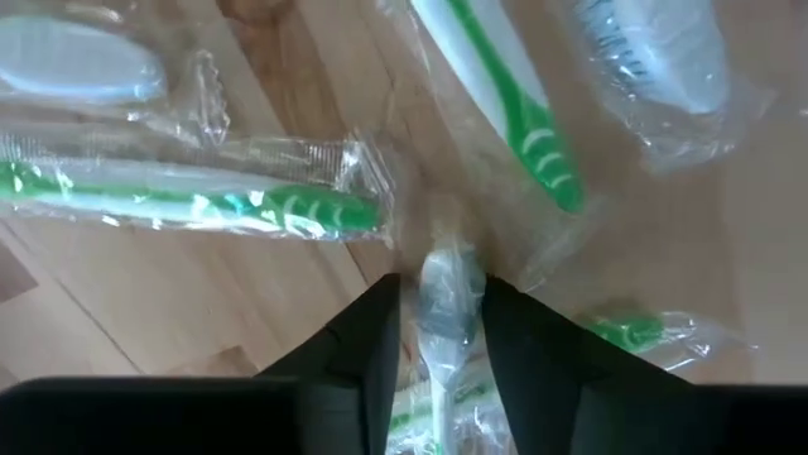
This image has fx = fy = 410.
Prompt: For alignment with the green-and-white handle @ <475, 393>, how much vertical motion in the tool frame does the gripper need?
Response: Move 0.02 m down.

